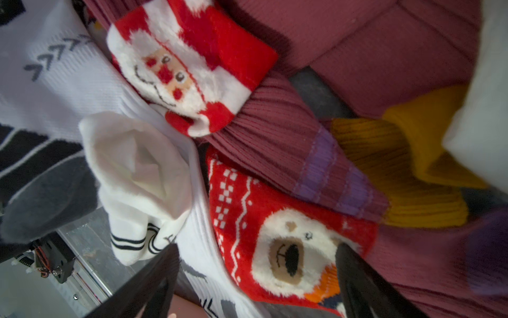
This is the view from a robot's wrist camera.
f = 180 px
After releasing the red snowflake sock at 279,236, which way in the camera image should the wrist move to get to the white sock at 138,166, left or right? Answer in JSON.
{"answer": "left"}
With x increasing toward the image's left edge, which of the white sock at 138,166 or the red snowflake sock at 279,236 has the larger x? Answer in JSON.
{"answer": "the white sock"}
